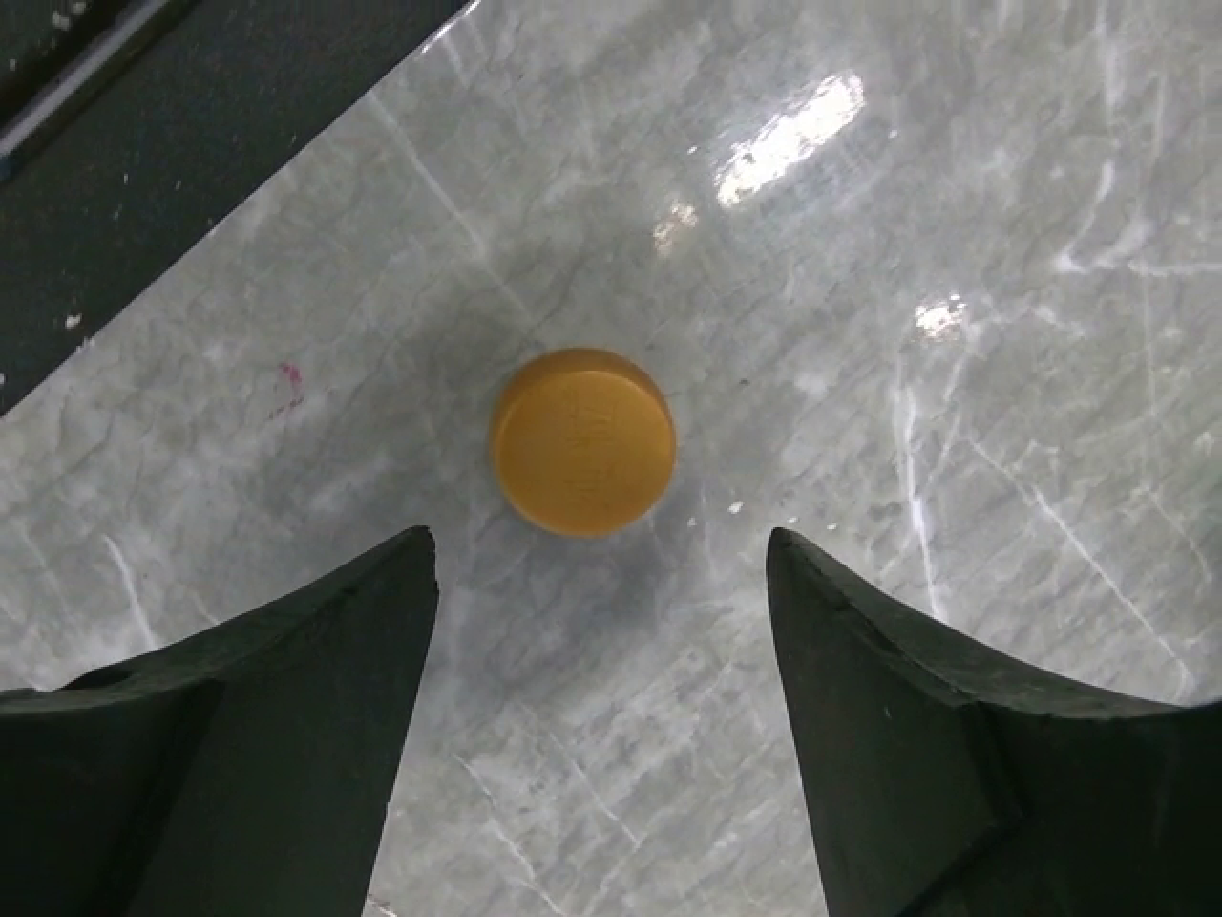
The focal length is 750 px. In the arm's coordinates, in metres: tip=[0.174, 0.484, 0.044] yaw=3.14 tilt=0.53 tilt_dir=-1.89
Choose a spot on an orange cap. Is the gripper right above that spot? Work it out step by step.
Orange cap: at (583, 428)
Spot straight below the gripper: (588, 512)
Error right in the image ~ 0.000 m
Error up in the image ~ 0.019 m
Image right, in the arm's axes = (cos(yaw), sin(yaw)) = (cos(3.14), sin(3.14)) = (-1.000, 0.002)
Image up, in the arm's axes = (-sin(yaw), cos(yaw)) = (-0.002, -1.000)
Move = error right * image right + error up * image up = 0.000 * (-1.000, 0.002) + 0.019 * (-0.002, -1.000) = (0.000, -0.019) m
Target = tip + move = (0.174, 0.484) + (0.000, -0.019) = (0.174, 0.465) m
Length of the move = sqrt(0.000**2 + (-0.019)**2) = 0.019 m
Lined up (within 0.02 m)? 0.019 < 0.02, so yes
